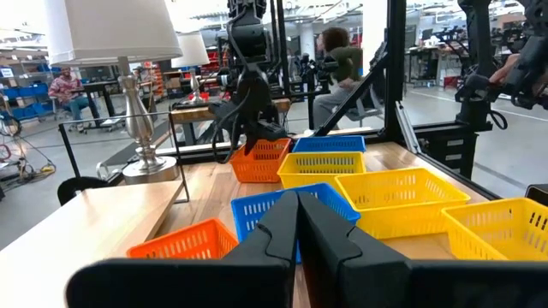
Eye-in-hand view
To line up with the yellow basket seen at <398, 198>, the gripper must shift right.
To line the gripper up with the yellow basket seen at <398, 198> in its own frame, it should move 20 cm to the right and 18 cm down.
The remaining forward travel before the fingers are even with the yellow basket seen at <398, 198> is 33 cm.
